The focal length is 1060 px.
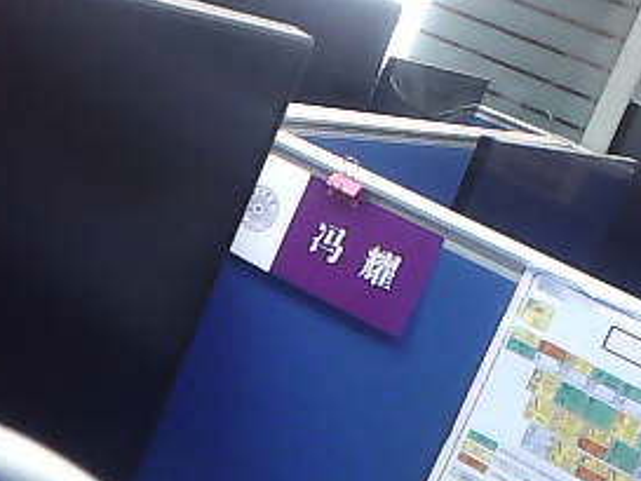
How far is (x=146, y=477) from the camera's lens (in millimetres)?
881

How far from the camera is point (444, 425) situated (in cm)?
76.3

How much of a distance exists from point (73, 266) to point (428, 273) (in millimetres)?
342

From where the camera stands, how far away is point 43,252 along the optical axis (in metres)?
0.453

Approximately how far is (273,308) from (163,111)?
364mm

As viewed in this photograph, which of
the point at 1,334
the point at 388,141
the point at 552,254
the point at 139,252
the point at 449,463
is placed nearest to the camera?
the point at 1,334

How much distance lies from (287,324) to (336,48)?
649 millimetres

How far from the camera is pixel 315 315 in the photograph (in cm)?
80.5

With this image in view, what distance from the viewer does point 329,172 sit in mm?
791

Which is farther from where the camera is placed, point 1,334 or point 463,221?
point 463,221

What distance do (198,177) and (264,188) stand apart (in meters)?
0.284

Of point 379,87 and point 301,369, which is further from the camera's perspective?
point 379,87

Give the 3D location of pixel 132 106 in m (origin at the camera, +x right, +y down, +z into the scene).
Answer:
(-0.080, -0.057, 0.453)

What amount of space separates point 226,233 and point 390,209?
216 mm

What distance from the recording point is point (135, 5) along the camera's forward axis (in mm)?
422

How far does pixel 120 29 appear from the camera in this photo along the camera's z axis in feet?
1.383

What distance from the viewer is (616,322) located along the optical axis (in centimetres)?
70.8

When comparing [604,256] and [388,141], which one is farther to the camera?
[604,256]

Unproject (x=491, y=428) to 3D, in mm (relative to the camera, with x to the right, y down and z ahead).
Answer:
(120, 132, 748)

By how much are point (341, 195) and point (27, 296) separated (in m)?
0.362

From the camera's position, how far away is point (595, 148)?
76.78 inches

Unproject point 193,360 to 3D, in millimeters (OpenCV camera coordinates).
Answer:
(-102, 96, 854)

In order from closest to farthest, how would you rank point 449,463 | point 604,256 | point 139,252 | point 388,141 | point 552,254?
1. point 139,252
2. point 449,463
3. point 388,141
4. point 552,254
5. point 604,256
